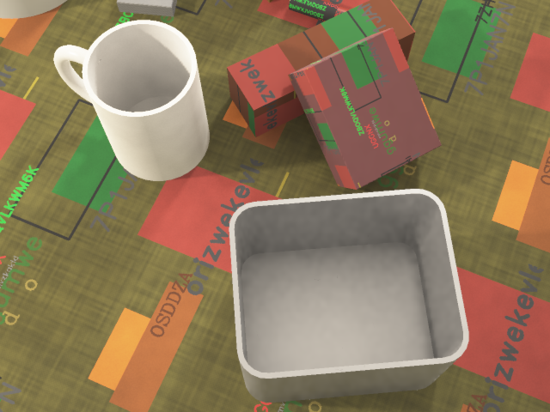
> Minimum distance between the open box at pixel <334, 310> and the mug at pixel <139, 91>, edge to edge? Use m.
0.075
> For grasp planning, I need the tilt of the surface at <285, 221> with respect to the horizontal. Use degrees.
90
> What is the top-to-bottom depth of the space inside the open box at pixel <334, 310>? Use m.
0.081
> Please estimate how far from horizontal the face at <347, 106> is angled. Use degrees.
32
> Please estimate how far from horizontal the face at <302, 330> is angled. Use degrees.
0
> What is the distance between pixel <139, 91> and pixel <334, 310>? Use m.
0.209
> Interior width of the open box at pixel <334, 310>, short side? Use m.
0.095
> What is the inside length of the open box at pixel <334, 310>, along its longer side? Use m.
0.118
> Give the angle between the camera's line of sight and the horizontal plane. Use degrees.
67
